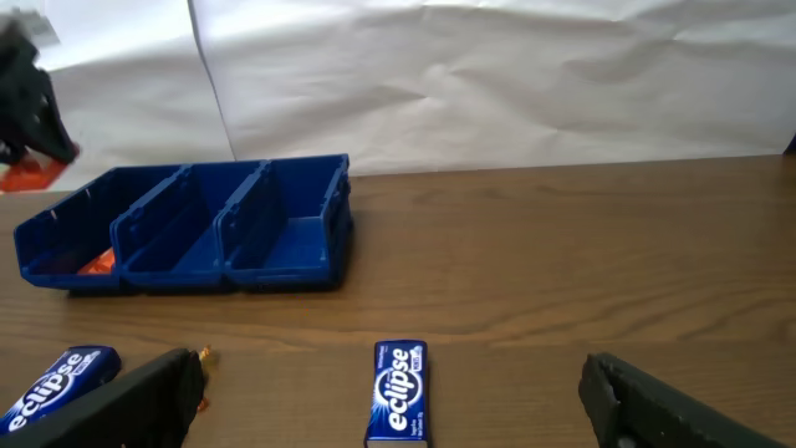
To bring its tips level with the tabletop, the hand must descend 17.1 centimeters.
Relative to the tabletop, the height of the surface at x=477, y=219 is 0.0 centimeters.
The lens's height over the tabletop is 24.8 centimeters.
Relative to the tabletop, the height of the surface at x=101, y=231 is 3.4 centimeters.
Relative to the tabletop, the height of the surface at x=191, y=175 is 7.4 centimeters.
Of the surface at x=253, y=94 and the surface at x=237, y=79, the surface at x=237, y=79 is higher.
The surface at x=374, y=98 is 11.9 centimeters above the tabletop.
